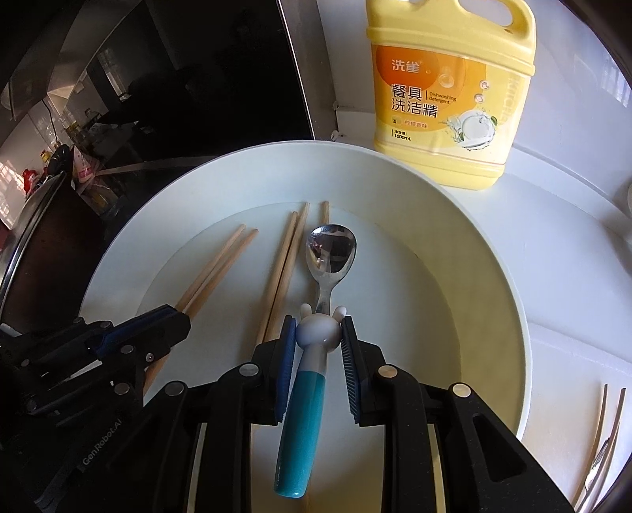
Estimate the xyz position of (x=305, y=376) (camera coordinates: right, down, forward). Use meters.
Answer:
(-0.005, 0.045, 0.096)

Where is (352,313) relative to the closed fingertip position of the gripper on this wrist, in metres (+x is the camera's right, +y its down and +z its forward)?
(0.021, -0.009, 0.022)

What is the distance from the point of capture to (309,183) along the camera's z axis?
0.592 feet

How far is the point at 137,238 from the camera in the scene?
0.167 metres

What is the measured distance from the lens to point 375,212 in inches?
6.61

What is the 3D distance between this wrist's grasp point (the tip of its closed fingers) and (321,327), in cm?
1.9

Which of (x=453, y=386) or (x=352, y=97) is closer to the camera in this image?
(x=453, y=386)

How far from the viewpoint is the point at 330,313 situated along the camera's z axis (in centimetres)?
15.3

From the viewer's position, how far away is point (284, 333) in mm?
103

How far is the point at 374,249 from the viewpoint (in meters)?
0.169

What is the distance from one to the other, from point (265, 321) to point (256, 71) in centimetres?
23.1

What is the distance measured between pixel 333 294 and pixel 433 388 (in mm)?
95

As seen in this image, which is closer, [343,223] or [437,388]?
[437,388]

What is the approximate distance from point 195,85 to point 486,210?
35.6 cm

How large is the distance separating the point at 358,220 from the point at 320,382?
0.125 metres

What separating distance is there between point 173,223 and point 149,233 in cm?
2.5

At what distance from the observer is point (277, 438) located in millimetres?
120

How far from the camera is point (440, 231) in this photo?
126mm

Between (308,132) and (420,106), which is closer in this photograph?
(420,106)

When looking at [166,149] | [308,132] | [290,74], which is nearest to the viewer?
[290,74]

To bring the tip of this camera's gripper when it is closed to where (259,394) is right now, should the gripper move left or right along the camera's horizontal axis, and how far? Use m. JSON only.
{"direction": "left", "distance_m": 0.020}

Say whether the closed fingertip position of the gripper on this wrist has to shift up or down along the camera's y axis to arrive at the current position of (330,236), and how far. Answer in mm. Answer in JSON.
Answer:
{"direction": "up", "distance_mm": 59}

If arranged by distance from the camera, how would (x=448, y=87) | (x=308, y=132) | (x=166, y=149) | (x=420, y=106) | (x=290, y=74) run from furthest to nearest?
1. (x=166, y=149)
2. (x=308, y=132)
3. (x=290, y=74)
4. (x=420, y=106)
5. (x=448, y=87)

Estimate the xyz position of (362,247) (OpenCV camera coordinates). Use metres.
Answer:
(0.032, -0.016, 0.171)

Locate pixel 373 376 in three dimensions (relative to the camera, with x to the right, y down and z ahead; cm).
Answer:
(2.0, 3.7, 7.7)

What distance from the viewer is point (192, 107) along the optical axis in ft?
0.774

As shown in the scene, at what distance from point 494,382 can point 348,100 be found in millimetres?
319
